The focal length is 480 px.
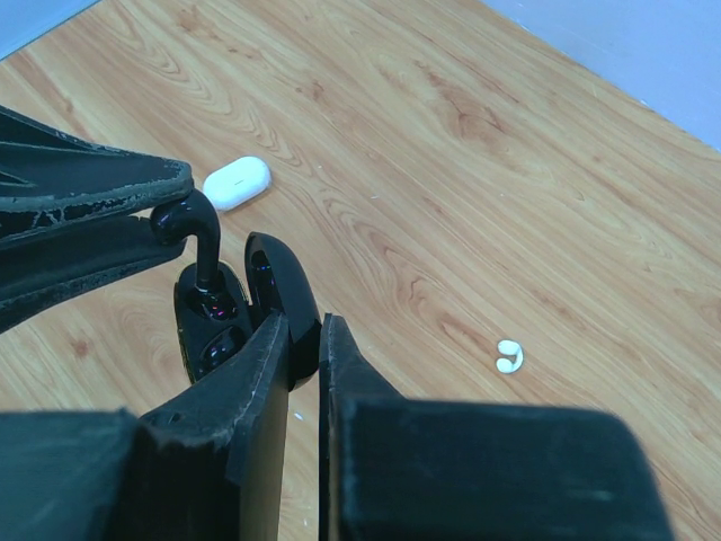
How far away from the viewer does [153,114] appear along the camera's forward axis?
1.638 ft

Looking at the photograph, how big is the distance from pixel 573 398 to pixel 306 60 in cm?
43.7

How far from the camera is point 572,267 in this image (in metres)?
0.466

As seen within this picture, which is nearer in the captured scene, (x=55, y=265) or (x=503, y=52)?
(x=55, y=265)

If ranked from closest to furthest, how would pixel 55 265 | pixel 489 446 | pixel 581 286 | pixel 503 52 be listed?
pixel 489 446 → pixel 55 265 → pixel 581 286 → pixel 503 52

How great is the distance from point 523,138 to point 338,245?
23.2cm

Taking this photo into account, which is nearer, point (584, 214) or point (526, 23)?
point (584, 214)

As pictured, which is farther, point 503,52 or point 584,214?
point 503,52

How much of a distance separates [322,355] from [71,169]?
78 millimetres

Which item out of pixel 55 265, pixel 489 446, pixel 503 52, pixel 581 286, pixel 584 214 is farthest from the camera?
pixel 503 52

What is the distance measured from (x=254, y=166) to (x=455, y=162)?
0.204 metres

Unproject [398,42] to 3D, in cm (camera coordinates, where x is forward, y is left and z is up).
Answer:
(56.2, -4.3, 26.5)

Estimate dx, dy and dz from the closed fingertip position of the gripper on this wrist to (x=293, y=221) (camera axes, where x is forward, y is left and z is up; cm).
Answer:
(31.5, 4.6, 6.4)

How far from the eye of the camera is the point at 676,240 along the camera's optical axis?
1.595 ft

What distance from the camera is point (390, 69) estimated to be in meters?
0.546

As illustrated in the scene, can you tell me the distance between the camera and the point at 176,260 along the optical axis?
438 millimetres

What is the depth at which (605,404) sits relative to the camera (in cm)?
42.0

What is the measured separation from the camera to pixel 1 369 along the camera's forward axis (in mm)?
387

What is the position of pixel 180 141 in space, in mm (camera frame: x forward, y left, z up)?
(489, 188, 135)

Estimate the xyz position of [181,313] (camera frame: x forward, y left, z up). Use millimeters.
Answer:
(147, 56, -14)

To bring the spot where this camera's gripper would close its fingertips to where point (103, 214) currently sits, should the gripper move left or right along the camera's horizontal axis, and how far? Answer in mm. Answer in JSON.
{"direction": "left", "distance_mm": 43}

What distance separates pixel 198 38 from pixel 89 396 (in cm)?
41.0

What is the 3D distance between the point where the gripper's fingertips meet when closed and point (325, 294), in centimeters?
28.9

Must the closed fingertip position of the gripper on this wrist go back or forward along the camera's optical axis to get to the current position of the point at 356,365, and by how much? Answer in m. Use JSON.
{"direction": "back", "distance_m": 0.049}

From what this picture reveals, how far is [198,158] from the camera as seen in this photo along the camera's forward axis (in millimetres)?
482

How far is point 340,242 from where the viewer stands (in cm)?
45.8

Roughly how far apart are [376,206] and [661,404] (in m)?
0.297
